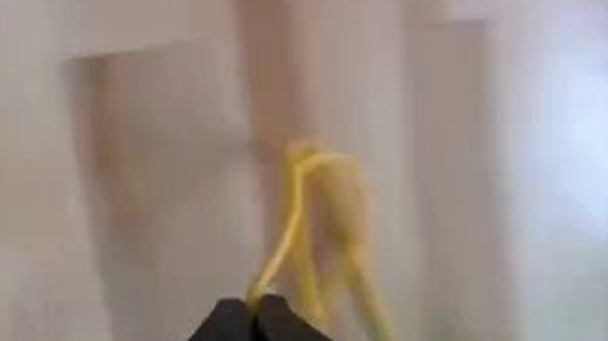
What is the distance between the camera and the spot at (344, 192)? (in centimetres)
16.6 cm
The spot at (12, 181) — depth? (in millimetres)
133 mm
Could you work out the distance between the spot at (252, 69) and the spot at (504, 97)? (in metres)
0.073 m
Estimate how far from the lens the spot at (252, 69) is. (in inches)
6.0 in
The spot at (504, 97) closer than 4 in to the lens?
No
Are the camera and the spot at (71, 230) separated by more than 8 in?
No
